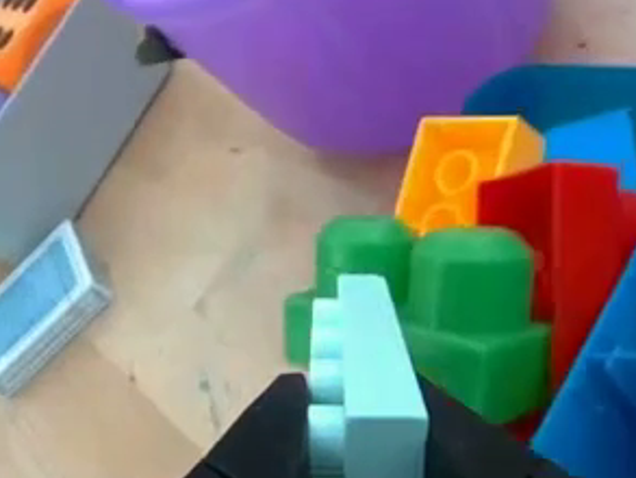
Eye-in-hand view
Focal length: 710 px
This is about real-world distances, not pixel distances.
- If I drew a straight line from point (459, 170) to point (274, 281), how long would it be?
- approx. 14.8 cm
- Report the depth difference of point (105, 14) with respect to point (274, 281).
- approx. 9.8 cm
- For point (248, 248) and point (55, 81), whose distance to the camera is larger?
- point (55, 81)
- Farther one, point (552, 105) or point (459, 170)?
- point (552, 105)
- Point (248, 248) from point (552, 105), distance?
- approx. 17.0 cm
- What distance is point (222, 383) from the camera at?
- approx. 31.6 cm
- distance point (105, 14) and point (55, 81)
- approx. 5.3 cm
